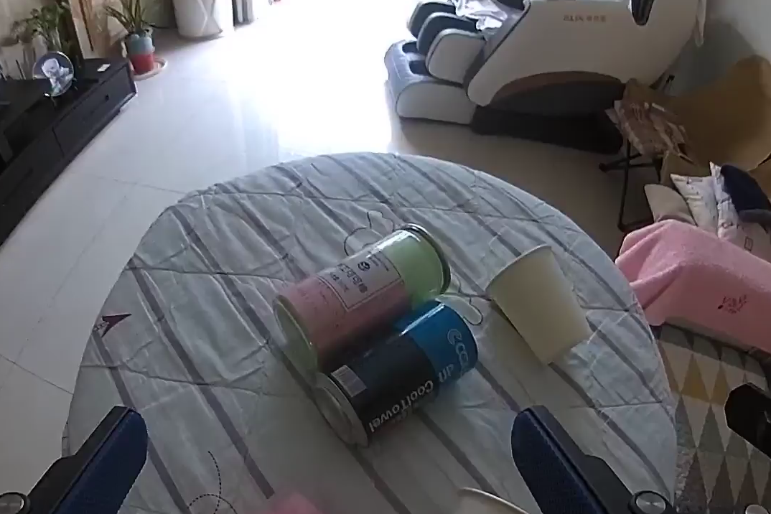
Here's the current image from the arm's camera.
In comparison to the blue-black can at <429, 349>, how is the pink towel at <688, 278> placed relative to the camera: closer or farther?
A. closer B. farther
B
With the TV stand at <14, 151> as the goal, is the required motion of the blue-black can at <429, 349> to the left or to the right in the image?
A. left B. right
A
Keeping the camera still, which direction would the pink towel at <688, 278> have to move to be centred left-to-right in the image? Select left or right.
A. right B. left
B
If the robot picked up the TV stand at <14, 151> and carried it over to the pink towel at <688, 278>, would it move up or down in the image?
A. up B. down
B
From the camera's view, to reach the TV stand at <14, 151>, which way must the pink-green can at <337, 306> travel horizontally?
A. right B. left
B
Starting from the TV stand at <14, 151>, which way in the image do you go to reach the pink-green can at <337, 306>: up or down?
A. up B. down
B
is the blue-black can at <429, 349> less than 1 in across
A. No B. Yes
A
